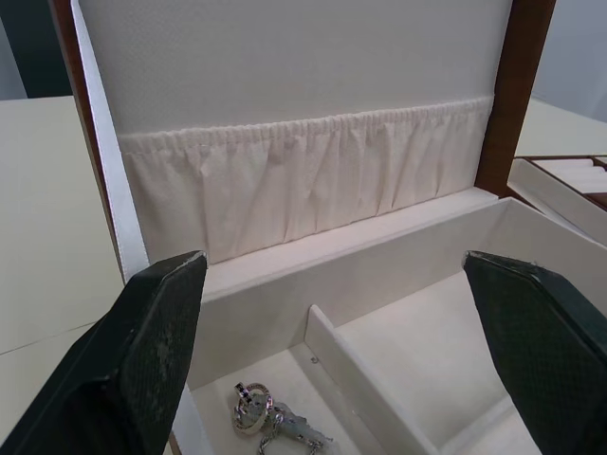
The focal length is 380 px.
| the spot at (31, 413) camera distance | 5.1 cm. |
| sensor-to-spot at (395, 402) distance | 14.7 cm. |
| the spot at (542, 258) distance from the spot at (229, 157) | 19.7 cm. |
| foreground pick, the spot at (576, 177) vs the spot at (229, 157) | The spot at (229, 157). |
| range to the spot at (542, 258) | 22.7 cm. |
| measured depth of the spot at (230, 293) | 15.0 cm. |
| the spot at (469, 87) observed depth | 21.9 cm. |
